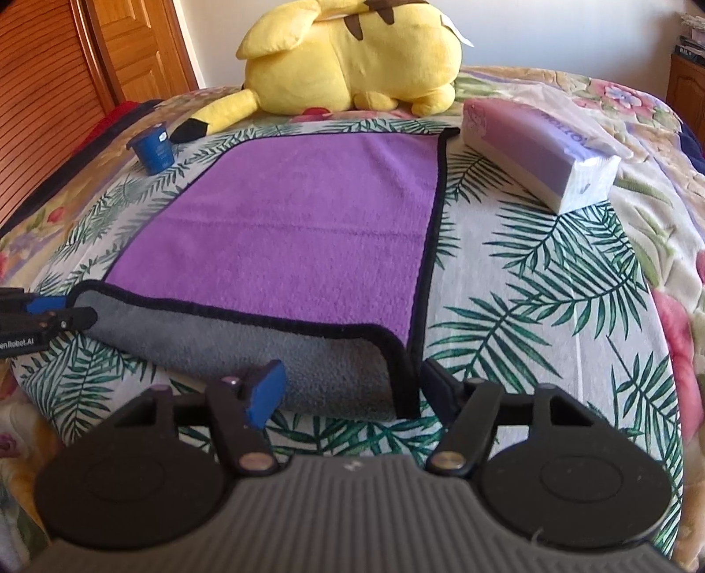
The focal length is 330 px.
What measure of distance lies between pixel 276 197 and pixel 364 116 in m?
0.255

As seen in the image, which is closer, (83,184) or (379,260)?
(379,260)

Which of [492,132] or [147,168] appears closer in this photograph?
[492,132]

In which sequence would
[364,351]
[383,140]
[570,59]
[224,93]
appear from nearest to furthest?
[364,351] < [383,140] < [224,93] < [570,59]

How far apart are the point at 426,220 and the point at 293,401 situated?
0.160 metres

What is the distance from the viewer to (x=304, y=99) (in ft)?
1.506

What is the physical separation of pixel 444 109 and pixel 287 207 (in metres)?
0.350

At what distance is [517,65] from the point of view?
3.417 ft

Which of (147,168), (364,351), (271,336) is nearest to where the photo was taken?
(364,351)

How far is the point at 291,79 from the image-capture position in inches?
17.23

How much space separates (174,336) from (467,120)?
33.1cm

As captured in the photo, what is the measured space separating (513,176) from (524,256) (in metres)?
0.105

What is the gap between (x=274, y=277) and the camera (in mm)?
217

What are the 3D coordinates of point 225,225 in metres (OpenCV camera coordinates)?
(-0.113, -0.056, 0.266)

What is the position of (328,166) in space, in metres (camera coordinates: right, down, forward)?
(-0.027, -0.122, 0.308)

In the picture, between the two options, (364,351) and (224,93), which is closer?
(364,351)

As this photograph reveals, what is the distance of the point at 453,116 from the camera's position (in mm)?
440

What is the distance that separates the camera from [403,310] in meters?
0.186

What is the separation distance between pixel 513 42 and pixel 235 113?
1.258 m

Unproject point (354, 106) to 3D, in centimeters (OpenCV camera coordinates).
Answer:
(0.0, -30.5, 48.5)

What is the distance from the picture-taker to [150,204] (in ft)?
1.104

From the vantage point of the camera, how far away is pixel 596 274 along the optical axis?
0.616 feet

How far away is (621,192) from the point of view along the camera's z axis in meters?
0.269
